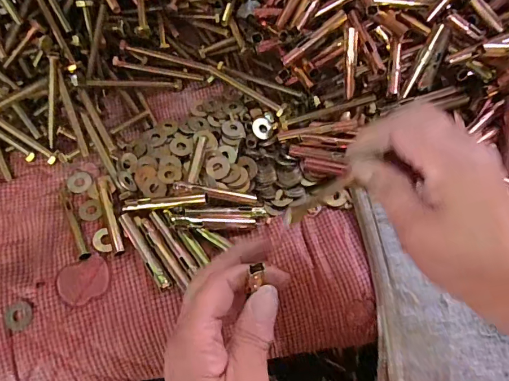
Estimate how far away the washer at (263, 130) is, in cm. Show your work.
Edges: (262, 117), (262, 140)
Real span ≈ 2.1 cm
Span in the image = 140 - 117 = 23 px
Focal length ≈ 400 px
Depth = focal length × real span / span in the image = 400 × 2.1 / 23 = 36.5 cm
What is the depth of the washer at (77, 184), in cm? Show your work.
Edges: (66, 182), (92, 182)
Real span ≈ 2.2 cm
Span in the image = 92 - 66 = 26 px
Depth = focal length × real span / span in the image = 400 × 2.2 / 26 = 33.8 cm
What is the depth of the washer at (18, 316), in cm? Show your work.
Edges: (18, 299), (18, 332)
Real span ≈ 2.4 cm
Span in the image = 332 - 299 = 33 px
Depth = focal length × real span / span in the image = 400 × 2.4 / 33 = 29.1 cm
